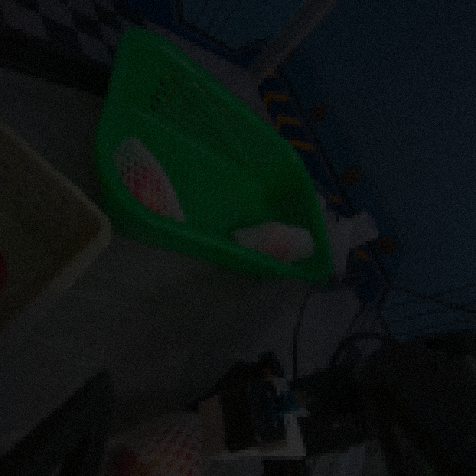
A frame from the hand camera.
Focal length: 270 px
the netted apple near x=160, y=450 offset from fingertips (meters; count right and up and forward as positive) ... -0.060, -0.128, 0.043
